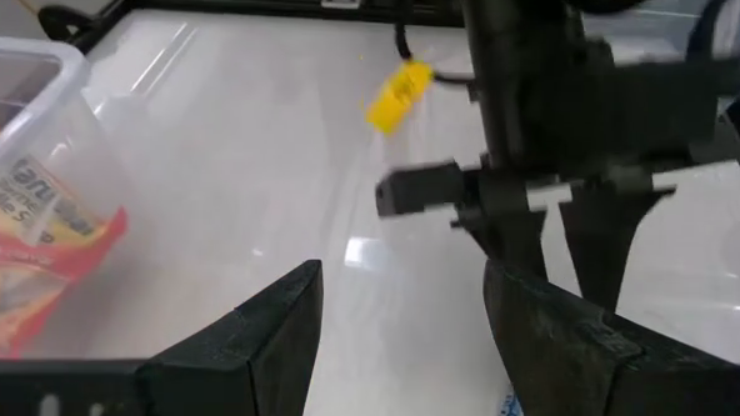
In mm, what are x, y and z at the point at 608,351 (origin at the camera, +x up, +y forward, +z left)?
(-21, 60, -35)

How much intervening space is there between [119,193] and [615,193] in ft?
1.08

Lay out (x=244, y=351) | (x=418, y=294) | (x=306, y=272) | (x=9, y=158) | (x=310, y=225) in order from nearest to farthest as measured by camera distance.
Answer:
1. (x=244, y=351)
2. (x=306, y=272)
3. (x=9, y=158)
4. (x=418, y=294)
5. (x=310, y=225)

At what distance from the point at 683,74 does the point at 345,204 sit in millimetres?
254

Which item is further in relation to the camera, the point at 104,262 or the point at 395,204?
the point at 104,262

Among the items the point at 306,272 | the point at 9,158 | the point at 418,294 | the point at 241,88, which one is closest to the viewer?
the point at 306,272

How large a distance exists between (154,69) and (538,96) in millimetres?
476

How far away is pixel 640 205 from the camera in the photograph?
19.3cm

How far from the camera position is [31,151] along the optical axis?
210 mm

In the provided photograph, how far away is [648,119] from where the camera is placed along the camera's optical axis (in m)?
0.15

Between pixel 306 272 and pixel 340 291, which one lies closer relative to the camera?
pixel 306 272

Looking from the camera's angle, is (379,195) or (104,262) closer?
(379,195)

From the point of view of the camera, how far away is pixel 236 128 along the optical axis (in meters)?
0.42

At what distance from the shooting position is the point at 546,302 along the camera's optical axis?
7.7cm

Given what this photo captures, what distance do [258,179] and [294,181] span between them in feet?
0.11

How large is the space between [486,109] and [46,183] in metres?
0.25

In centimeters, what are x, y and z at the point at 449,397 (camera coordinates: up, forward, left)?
(-12.3, 26.1, -5.1)

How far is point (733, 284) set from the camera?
0.994 ft

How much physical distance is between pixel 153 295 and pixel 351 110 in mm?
259

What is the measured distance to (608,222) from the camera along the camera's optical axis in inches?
7.88

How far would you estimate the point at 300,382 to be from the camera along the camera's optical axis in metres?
0.09

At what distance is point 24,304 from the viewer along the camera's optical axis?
0.25m

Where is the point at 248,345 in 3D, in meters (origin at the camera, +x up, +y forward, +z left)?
(-0.021, 0.062, 0.019)
